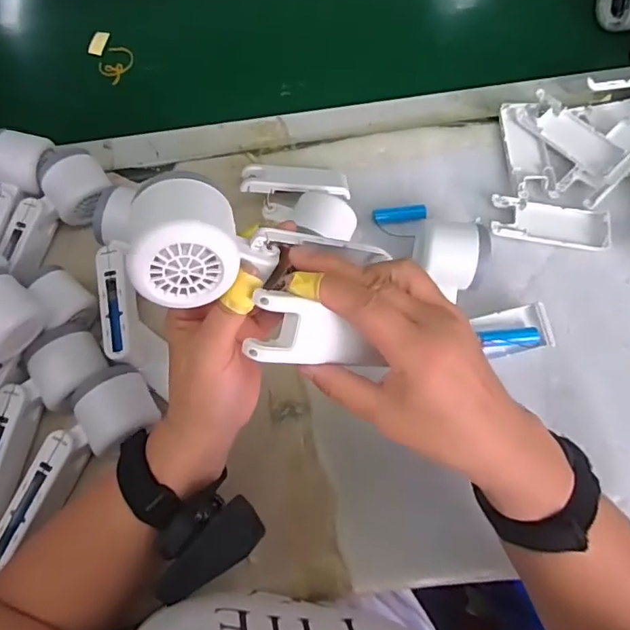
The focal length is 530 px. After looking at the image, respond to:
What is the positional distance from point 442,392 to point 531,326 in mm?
246

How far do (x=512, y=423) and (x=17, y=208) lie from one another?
435mm

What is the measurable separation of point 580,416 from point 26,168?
535 millimetres

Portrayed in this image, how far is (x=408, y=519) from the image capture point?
45.7 centimetres

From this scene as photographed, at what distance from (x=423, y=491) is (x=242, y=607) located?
19.2 centimetres

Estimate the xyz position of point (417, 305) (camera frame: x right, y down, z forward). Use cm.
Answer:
(5.1, -0.7, 28.6)

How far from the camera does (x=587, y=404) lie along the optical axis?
0.489 m

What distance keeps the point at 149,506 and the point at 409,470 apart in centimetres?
22.5

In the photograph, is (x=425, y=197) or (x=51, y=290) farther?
(x=425, y=197)

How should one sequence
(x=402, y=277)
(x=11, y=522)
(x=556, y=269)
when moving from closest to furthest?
(x=402, y=277) < (x=11, y=522) < (x=556, y=269)

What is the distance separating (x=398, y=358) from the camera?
0.908ft

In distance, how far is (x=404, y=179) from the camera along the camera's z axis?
53.1 cm

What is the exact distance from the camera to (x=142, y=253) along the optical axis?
252 millimetres

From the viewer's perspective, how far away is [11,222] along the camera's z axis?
0.451 metres

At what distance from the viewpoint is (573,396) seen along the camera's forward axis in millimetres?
491

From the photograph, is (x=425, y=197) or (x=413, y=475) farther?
(x=425, y=197)

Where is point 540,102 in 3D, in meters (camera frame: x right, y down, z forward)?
(0.224, -0.217, 0.545)

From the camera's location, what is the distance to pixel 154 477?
12.42 inches

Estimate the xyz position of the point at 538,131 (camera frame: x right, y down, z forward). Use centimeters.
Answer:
(21.8, -18.5, 54.0)

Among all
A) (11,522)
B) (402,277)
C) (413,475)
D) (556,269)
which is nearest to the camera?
(402,277)

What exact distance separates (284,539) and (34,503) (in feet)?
0.637

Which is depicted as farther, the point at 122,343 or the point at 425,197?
the point at 425,197

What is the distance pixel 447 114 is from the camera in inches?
21.94
